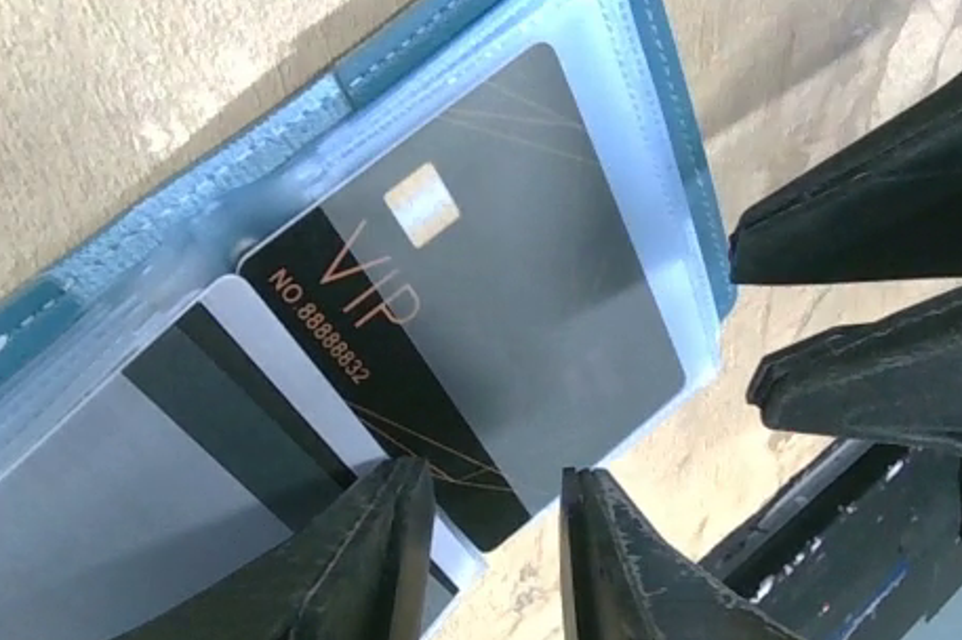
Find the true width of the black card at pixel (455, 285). 2.1 inches
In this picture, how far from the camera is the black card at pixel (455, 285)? 5.4 inches
